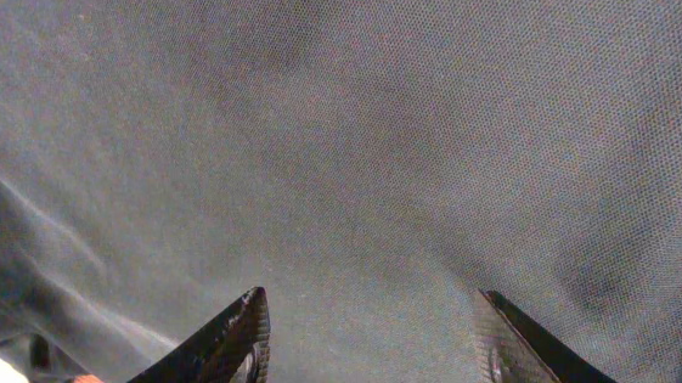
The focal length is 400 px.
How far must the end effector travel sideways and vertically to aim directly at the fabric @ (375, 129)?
left by 0.2 centimeters / up by 2.9 centimeters
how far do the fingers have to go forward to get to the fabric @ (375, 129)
4.7 centimeters
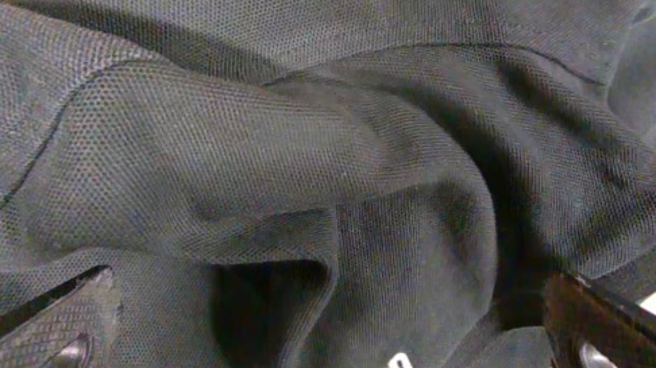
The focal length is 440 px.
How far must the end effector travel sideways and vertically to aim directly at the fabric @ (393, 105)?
right by 1.6 centimeters / up by 2.7 centimeters
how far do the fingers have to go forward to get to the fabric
3.8 centimeters
